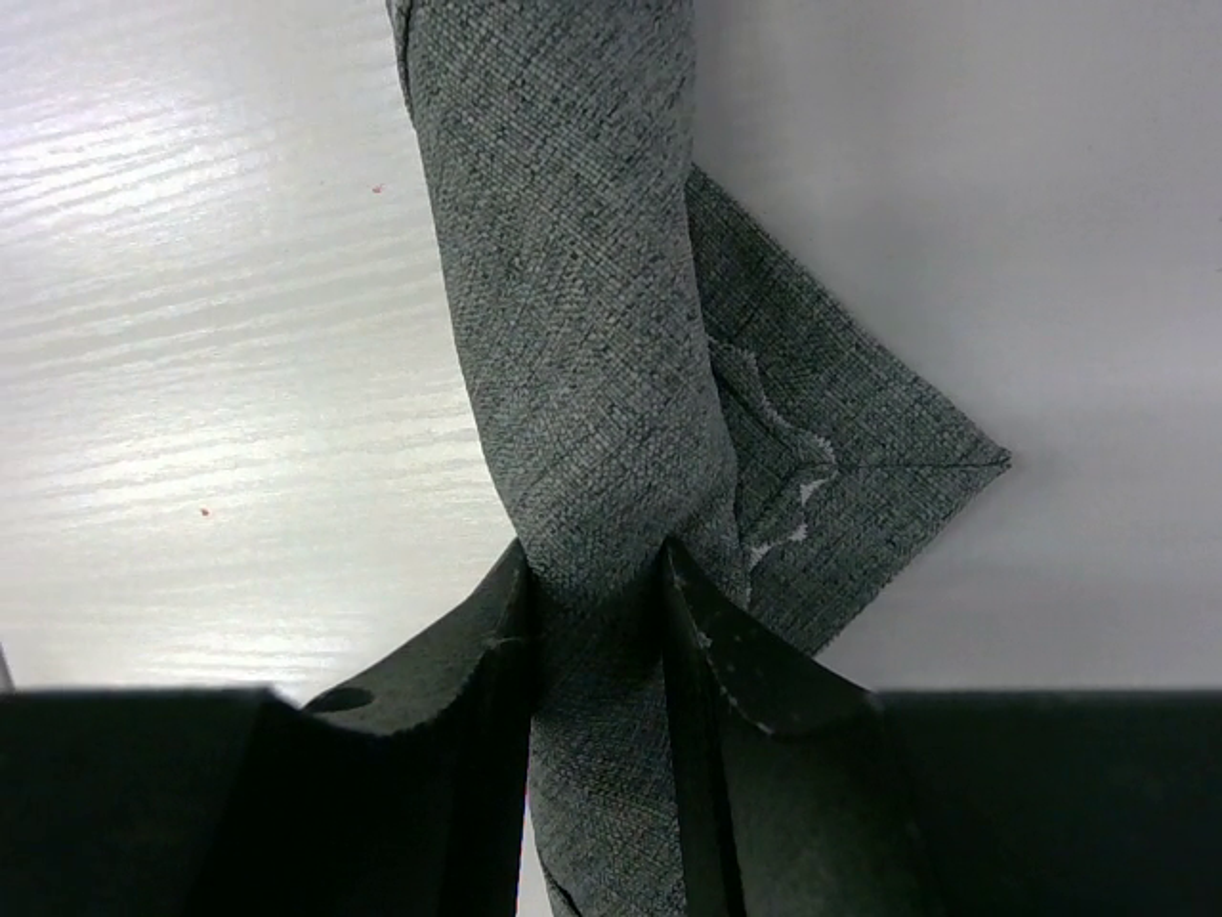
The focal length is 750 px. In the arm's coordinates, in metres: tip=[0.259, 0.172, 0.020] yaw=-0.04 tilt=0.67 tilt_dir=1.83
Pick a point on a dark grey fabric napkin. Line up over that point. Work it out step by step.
Dark grey fabric napkin: at (669, 381)
Going straight down, the gripper lands at: (597, 564)
Error right in the image ≈ 0.016 m
Error up in the image ≈ 0.039 m
Image right, in the arm's axes = (cos(yaw), sin(yaw)) = (cos(-0.04), sin(-0.04)) = (0.999, -0.040)
Image up, in the arm's axes = (-sin(yaw), cos(yaw)) = (0.040, 0.999)
Move = error right × image right + error up × image up = 0.016 × (0.999, -0.040) + 0.039 × (0.040, 0.999) = (0.018, 0.038) m
Goal = tip + move = (0.259, 0.172) + (0.018, 0.038) = (0.277, 0.210) m
Length of the move = √(0.018² + 0.038²) = 0.042 m
Already lined up (within 0.02 m)? 0.042 ≥ 0.02, so no
